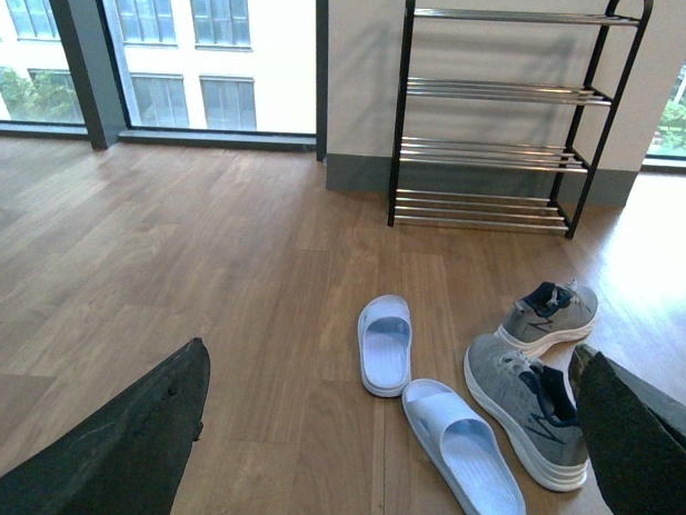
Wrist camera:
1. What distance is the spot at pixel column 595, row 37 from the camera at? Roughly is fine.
1.09 metres.
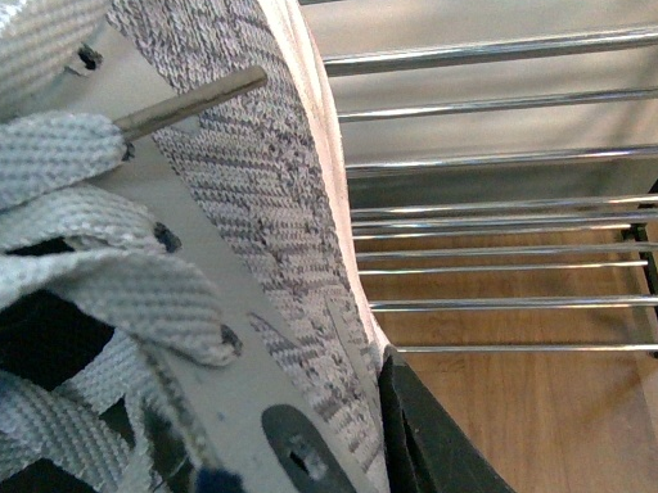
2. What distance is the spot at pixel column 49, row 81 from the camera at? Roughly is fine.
0.06 metres.
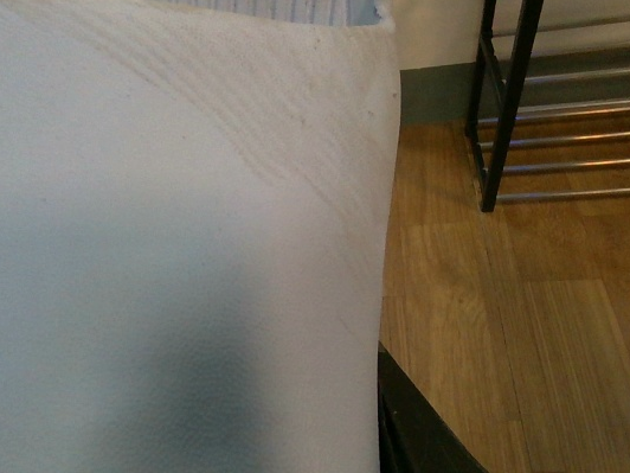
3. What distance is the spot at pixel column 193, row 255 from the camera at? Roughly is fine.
0.06 metres.
